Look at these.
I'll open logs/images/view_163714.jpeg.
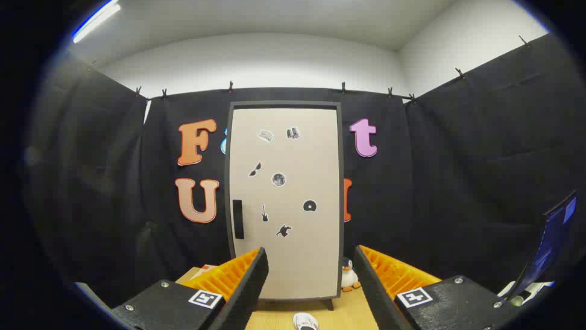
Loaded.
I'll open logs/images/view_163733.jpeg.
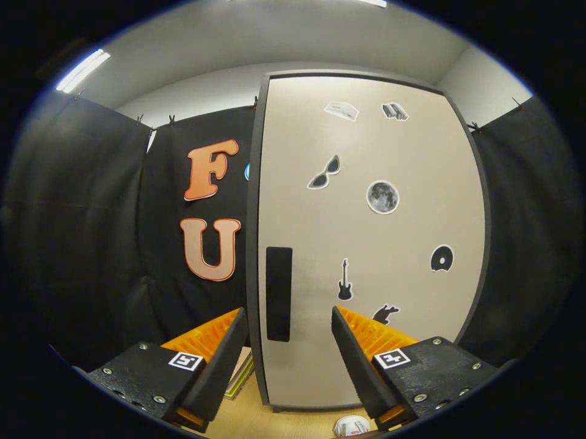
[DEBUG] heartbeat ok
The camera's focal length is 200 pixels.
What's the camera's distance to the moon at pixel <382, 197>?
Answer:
23.6 centimetres.
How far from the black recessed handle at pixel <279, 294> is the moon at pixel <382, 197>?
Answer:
19.3 centimetres.
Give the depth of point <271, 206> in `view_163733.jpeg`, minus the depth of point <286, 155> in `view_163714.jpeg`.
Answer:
-37.1 centimetres.
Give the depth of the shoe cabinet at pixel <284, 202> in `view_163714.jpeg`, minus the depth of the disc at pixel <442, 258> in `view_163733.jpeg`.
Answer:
38.9 centimetres.
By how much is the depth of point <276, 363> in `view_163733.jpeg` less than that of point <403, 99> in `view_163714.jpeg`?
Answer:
110.3 centimetres.
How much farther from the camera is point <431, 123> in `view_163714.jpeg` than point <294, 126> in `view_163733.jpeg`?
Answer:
81.9 centimetres.
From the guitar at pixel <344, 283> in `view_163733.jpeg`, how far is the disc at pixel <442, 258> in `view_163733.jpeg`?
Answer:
14.7 centimetres.
